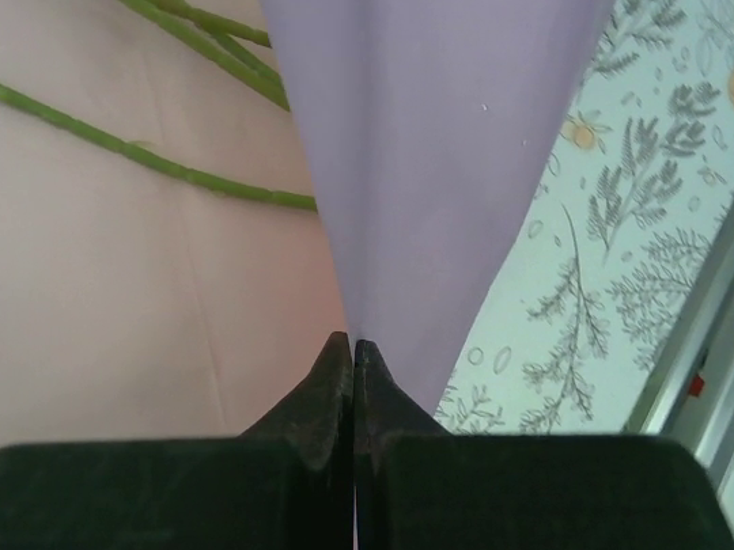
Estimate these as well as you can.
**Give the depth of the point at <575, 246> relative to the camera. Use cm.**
22.4 centimetres

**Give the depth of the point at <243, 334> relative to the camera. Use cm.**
18.2 centimetres

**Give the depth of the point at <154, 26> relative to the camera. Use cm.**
19.3 centimetres

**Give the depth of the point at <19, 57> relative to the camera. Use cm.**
17.8 centimetres

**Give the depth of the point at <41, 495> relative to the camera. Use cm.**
3.1 centimetres

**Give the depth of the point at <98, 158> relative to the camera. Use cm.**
17.9 centimetres

